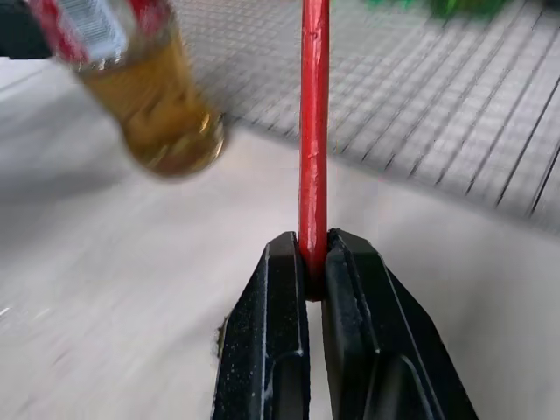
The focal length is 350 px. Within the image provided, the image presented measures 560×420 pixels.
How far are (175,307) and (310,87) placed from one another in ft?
0.374

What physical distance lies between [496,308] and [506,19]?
219mm

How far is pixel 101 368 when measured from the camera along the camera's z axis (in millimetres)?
145

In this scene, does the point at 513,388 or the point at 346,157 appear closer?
the point at 513,388

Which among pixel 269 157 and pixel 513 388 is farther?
pixel 269 157

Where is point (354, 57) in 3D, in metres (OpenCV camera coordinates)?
(0.059, -0.112, 0.252)

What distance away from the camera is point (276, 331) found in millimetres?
60

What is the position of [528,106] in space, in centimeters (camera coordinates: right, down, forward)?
(13.9, -5.7, 18.7)

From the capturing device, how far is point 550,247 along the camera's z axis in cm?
13.7

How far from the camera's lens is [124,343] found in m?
0.150

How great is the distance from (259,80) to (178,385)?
0.207 m

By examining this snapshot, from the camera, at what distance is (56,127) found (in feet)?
0.905

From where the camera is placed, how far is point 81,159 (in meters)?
0.243

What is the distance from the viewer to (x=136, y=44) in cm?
14.9

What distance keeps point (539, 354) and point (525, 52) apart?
7.49 inches

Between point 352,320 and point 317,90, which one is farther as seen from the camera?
point 317,90

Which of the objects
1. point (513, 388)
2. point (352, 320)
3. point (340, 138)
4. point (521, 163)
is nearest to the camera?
point (352, 320)

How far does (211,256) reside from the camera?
17.0 centimetres

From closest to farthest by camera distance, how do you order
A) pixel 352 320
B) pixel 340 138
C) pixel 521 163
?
pixel 352 320 → pixel 521 163 → pixel 340 138

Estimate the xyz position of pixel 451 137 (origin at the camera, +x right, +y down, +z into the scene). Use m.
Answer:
(0.095, -0.039, 0.184)

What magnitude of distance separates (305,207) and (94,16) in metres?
0.120

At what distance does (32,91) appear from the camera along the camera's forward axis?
32.7 cm

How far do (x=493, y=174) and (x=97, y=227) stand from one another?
21.3cm
